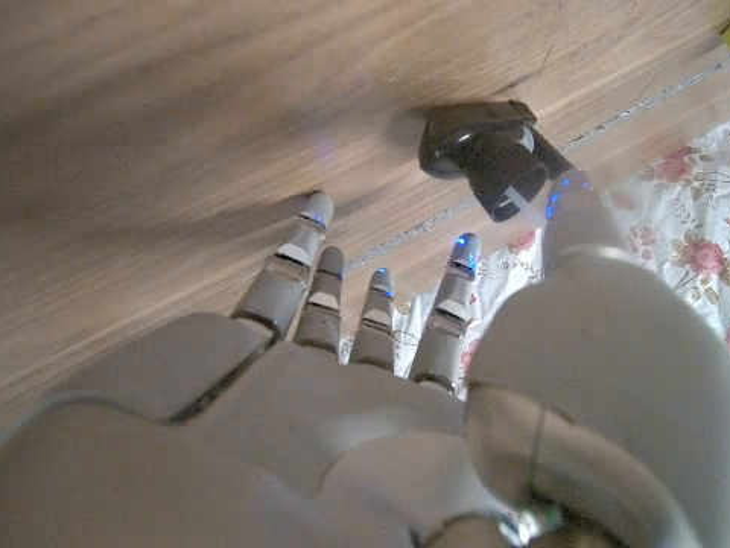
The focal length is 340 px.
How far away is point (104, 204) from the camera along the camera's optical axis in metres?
0.135

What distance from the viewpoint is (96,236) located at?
0.478 feet

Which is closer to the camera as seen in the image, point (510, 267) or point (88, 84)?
point (88, 84)

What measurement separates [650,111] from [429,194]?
26.2 cm

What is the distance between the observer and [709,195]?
47.9 centimetres

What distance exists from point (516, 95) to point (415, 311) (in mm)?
375

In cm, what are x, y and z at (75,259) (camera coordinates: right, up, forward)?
(-11.0, 0.5, 15.1)

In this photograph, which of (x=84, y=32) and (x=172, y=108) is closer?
(x=84, y=32)

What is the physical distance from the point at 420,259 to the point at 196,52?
0.287m

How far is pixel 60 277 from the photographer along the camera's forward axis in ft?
0.512

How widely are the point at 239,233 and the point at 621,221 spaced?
586mm

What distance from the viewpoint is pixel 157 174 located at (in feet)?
0.434

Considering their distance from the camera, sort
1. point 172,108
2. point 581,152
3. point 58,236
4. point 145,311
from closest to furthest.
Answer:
point 172,108
point 58,236
point 145,311
point 581,152

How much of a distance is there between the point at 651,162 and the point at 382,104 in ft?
2.024

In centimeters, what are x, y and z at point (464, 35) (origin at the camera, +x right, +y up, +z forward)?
(4.1, 8.8, 13.4)

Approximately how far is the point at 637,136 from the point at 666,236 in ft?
0.750

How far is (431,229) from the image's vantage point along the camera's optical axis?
301 mm

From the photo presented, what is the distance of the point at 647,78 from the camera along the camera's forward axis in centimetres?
23.8

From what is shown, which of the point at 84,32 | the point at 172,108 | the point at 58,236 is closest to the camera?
the point at 84,32

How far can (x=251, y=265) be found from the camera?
216mm

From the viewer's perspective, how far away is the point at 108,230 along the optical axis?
5.72 inches

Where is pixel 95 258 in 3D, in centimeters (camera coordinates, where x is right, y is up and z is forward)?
(-10.6, 0.6, 15.5)

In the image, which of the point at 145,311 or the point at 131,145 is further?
the point at 145,311
